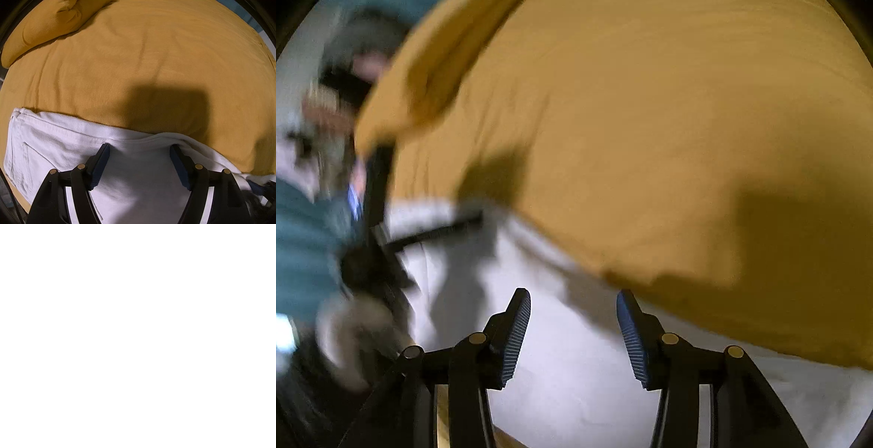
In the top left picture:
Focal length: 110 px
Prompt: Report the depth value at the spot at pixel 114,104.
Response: Maybe 12cm.

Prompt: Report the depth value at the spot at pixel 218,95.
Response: Maybe 13cm.

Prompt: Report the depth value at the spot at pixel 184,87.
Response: Maybe 13cm.

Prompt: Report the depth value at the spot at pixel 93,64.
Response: Maybe 13cm.

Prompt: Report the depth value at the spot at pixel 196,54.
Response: Maybe 13cm.

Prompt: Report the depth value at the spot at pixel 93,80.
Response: Maybe 12cm.

